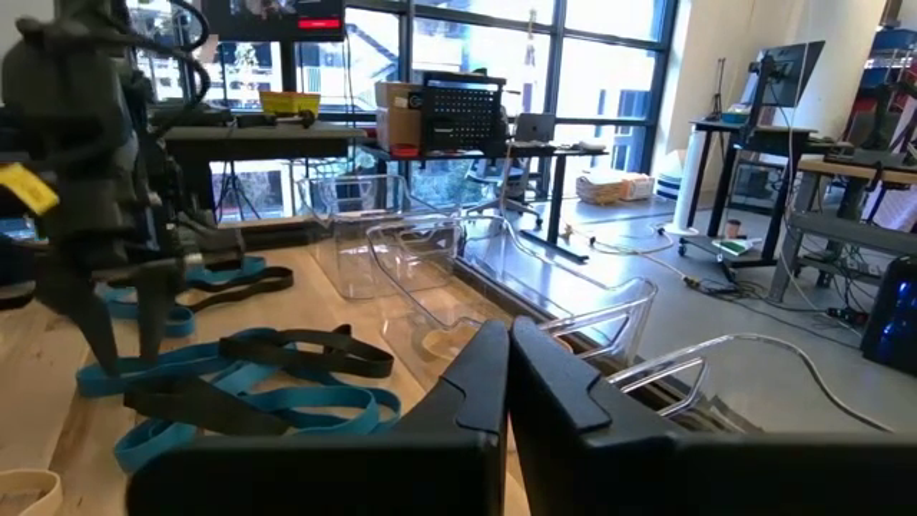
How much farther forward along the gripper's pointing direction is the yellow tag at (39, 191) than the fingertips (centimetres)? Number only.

18.0

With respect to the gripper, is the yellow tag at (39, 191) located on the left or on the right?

left

